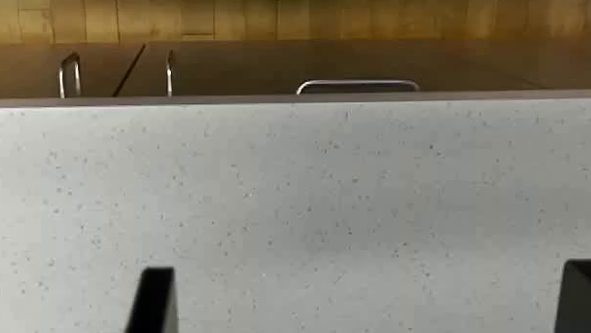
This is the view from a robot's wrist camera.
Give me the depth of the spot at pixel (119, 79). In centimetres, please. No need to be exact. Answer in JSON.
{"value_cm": 78}
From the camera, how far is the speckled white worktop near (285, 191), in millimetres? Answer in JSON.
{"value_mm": 503}
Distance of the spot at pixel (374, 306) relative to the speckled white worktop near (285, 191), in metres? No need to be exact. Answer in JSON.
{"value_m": 0.12}
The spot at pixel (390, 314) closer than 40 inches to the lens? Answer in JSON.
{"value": true}
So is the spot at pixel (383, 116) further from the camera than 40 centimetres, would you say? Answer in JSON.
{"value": true}
